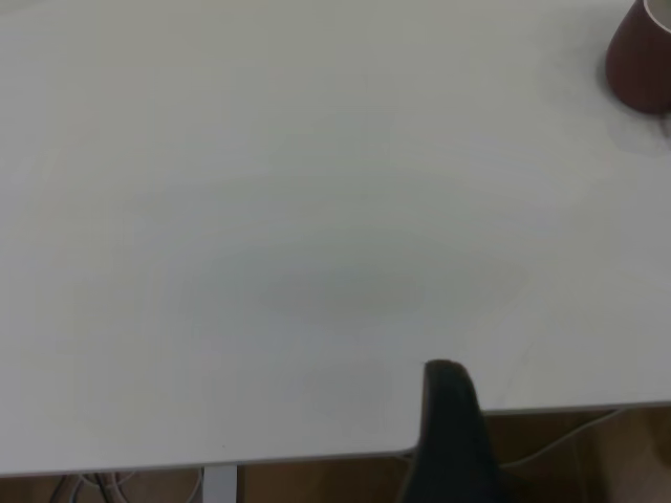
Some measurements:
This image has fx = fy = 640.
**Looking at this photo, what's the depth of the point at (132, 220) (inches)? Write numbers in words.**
twenty-one inches

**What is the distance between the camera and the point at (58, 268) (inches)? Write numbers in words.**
twenty inches

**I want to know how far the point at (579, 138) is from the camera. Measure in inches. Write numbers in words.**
twenty-two inches

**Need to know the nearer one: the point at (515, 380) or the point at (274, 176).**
the point at (515, 380)

